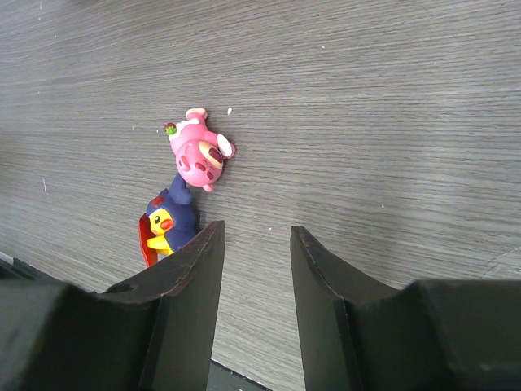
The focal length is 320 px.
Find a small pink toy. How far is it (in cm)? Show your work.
Position in the image: (199, 150)
Edges: (177, 123), (219, 176)
Size in the image = √((219 − 177)² + (176 − 123)²) = 68 px
True size ≈ 4.9 cm
Depth = focal length × true size / size in the image = 320 × 4.9 / 68 = 23.1 cm
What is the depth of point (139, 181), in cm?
29.4
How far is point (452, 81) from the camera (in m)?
0.170
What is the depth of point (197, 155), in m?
0.218
